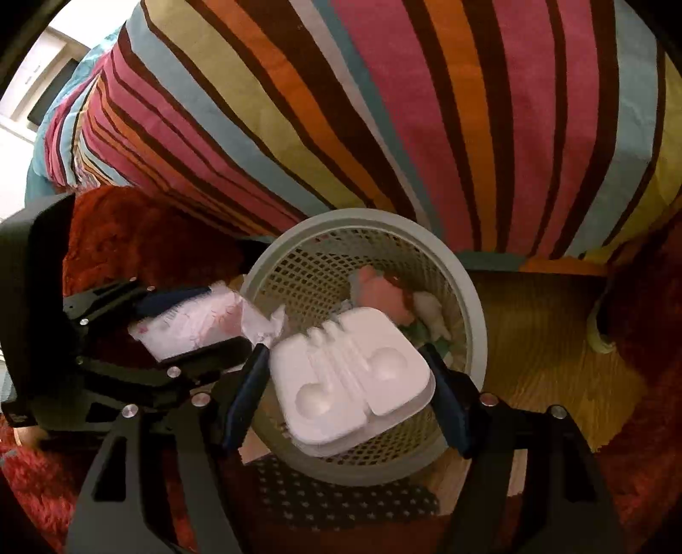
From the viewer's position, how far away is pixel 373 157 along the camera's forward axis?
0.513 feet

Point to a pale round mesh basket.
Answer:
(475, 307)

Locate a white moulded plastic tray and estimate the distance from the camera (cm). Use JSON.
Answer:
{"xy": [350, 379], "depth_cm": 9.7}

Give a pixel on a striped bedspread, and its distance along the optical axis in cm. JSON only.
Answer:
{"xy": [384, 107], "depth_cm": 11.7}

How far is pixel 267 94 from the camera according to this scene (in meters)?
0.121

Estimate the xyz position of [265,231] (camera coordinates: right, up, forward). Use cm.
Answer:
(-10.0, 6.5, 31.5)

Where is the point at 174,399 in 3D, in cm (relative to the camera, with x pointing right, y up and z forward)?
(-7.1, -4.8, 8.4)

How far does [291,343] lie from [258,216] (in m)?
0.205

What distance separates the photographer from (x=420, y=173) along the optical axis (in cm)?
16.0

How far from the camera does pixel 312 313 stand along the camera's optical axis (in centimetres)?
30.0

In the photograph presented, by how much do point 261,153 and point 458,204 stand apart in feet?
0.502

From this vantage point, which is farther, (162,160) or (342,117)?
(162,160)

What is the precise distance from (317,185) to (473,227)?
0.134 m

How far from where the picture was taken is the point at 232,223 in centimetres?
31.7

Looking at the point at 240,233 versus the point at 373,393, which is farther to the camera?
the point at 240,233

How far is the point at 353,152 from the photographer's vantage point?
156 mm

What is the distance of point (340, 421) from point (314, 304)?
21.6cm

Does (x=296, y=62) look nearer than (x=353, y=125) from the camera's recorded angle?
Yes

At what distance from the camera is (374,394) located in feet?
0.299

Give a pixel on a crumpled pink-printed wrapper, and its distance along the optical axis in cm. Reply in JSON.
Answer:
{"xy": [196, 324], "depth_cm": 13.7}

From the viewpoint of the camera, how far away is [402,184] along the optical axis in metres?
0.176
